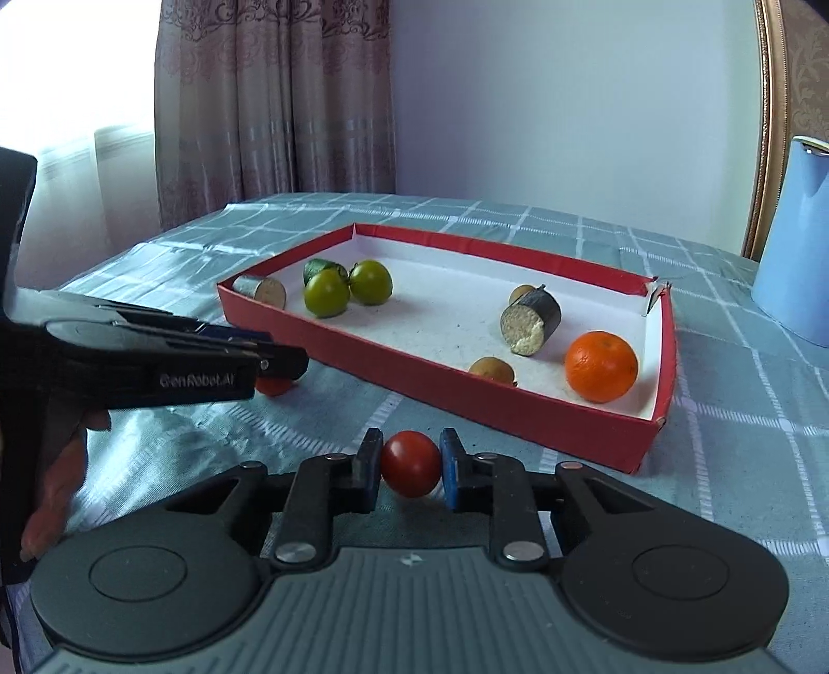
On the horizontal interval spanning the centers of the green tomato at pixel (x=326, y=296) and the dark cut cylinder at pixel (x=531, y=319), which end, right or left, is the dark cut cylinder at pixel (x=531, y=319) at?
right

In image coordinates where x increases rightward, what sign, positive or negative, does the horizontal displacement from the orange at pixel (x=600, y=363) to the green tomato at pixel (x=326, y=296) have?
negative

